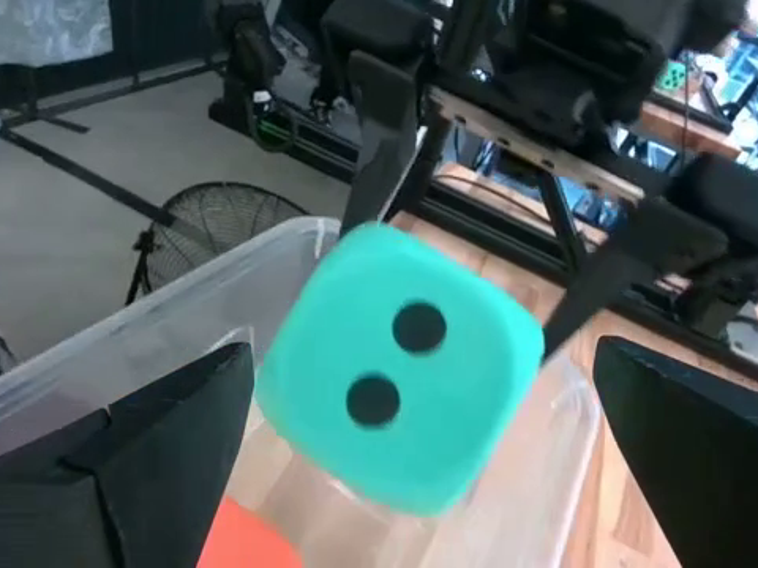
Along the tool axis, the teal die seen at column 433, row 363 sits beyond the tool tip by 4 cm.
